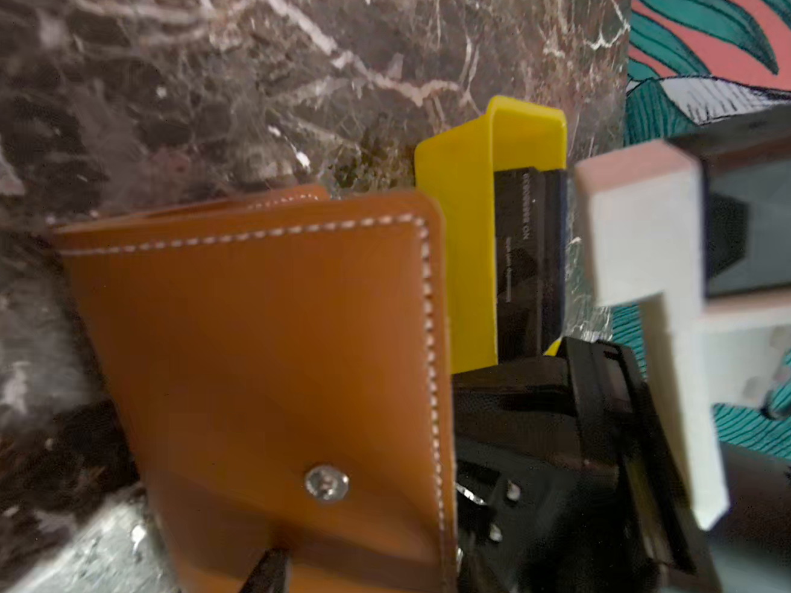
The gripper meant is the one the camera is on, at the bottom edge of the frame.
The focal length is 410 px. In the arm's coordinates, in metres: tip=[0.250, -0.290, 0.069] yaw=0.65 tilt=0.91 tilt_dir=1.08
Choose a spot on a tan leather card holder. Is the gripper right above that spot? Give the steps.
Tan leather card holder: at (266, 318)
Going straight down, the gripper lands at: (365, 571)
Offset right in the picture ≈ -0.020 m
Offset up in the picture ≈ 0.056 m
Picture right, in the arm's axes = (cos(yaw), sin(yaw)) = (cos(0.65), sin(0.65)) = (0.796, 0.605)
Picture up, in the arm's axes = (-sin(yaw), cos(yaw)) = (-0.605, 0.796)
Move = offset right × picture right + offset up × picture up = -0.020 × (0.796, 0.605) + 0.056 × (-0.605, 0.796) = (-0.050, 0.032) m
Goal = tip + move = (0.250, -0.290) + (-0.050, 0.032) = (0.200, -0.258) m
Distance to move = √((-0.050)² + 0.032²) = 0.059 m
Lined up (within 0.02 m)? 0.059 ≥ 0.02, so no
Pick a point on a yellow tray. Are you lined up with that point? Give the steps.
Yellow tray: at (451, 173)
Going straight down, the gripper lands at: (365, 571)
Offset right in the picture ≈ 0.089 m
Offset up in the picture ≈ 0.103 m
Picture right, in the arm's axes = (cos(yaw), sin(yaw)) = (cos(0.65), sin(0.65)) = (0.796, 0.605)
Picture up, in the arm's axes = (-sin(yaw), cos(yaw)) = (-0.605, 0.796)
Move = offset right × picture right + offset up × picture up = 0.089 × (0.796, 0.605) + 0.103 × (-0.605, 0.796) = (0.009, 0.136) m
Goal = tip + move = (0.250, -0.290) + (0.009, 0.136) = (0.259, -0.154) m
Distance to move = √(0.009² + 0.136²) = 0.136 m
Lined up (within 0.02 m)? 0.136 ≥ 0.02, so no
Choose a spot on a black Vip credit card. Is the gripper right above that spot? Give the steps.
Black Vip credit card: at (527, 190)
Going straight down, the gripper lands at: (365, 571)
Offset right in the picture ≈ 0.127 m
Offset up in the picture ≈ 0.101 m
Picture right, in the arm's axes = (cos(yaw), sin(yaw)) = (cos(0.65), sin(0.65)) = (0.796, 0.605)
Picture up, in the arm's axes = (-sin(yaw), cos(yaw)) = (-0.605, 0.796)
Move = offset right × picture right + offset up × picture up = 0.127 × (0.796, 0.605) + 0.101 × (-0.605, 0.796) = (0.040, 0.157) m
Goal = tip + move = (0.250, -0.290) + (0.040, 0.157) = (0.290, -0.133) m
Distance to move = √(0.040² + 0.157²) = 0.162 m
Lined up (within 0.02 m)? 0.162 ≥ 0.02, so no
